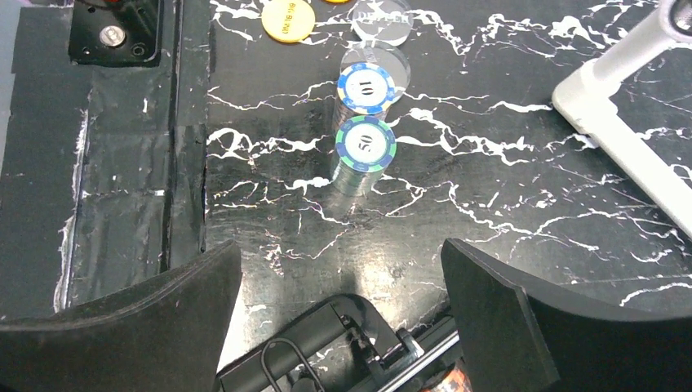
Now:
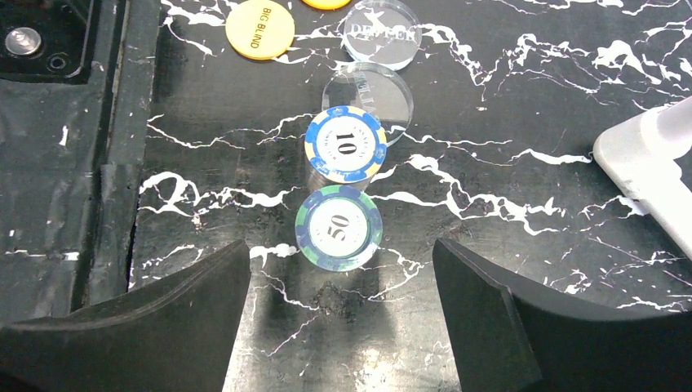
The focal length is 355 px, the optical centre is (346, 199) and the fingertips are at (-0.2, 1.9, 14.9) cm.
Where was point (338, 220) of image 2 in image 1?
[365, 138]
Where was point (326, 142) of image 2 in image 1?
[352, 87]
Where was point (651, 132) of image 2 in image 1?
[588, 75]
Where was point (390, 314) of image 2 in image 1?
[403, 226]
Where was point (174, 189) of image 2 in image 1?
[232, 141]
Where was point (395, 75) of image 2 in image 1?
[395, 49]
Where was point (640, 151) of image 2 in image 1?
[580, 90]
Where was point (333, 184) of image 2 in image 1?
[359, 115]
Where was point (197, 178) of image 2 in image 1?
[249, 132]
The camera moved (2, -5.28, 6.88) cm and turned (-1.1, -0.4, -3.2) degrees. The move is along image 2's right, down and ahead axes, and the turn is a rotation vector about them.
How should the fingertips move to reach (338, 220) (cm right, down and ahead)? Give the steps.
Match in image 1: (365, 138)
Lens distortion: small
Corrected for the turn = (365, 138) rotated by (1.1, 0.4, 3.2) degrees = (371, 132)
Parallax in y = 132 - 220 = -88 px
Pixels from centre = 132 - 199 = -67 px
Depth = (focal length * move down - pixels from centre * move ahead) / parallax = (355 * (-5.28) - (-67) * 6.88) / (-88) = (-1874.4 - (-460.96)) / (-88) = -1413.44 / (-88) = 16.1 cm
Right of the camera = (x - centre x) * depth / focal length = (338 - 346) * 16.1 / 355 = -0.4 cm
Down from the camera = (y - centre y) * depth / focal length = (220 - 199) * 16.1 / 355 = 1.0 cm
Offset = (right, down, depth) - fingertips = (-0.4, 1.0, 16.1) - (-0.2, 1.9, 14.9) = (-0.2, -0.9, 1.2) cm
Between the fingers? maybe
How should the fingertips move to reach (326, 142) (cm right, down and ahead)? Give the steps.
Match in image 1: (352, 87)
Lens distortion: small
Corrected for the turn = (352, 87) rotated by (1.1, 0.4, 3.2) degrees = (361, 80)
Parallax in y = 80 - 142 = -62 px
Pixels from centre = 80 - 199 = -119 px
Depth = (focal length * move down - pixels from centre * move ahead) / parallax = (355 * (-5.28) - (-119) * 6.88) / (-62) = (-1874.4 - (-818.72)) / (-62) = -1055.68 / (-62) = 17.0 cm
Right of the camera = (x - centre x) * depth / focal length = (326 - 346) * 17.0 / 355 = -1.0 cm
Down from the camera = (y - centre y) * depth / focal length = (142 - 199) * 17.0 / 355 = -2.7 cm
Offset = (right, down, depth) - fingertips = (-1.0, -2.7, 17.0) - (-0.2, 1.9, 14.9) = (-0.8, -4.6, 2.1) cm
Between the fingers? no
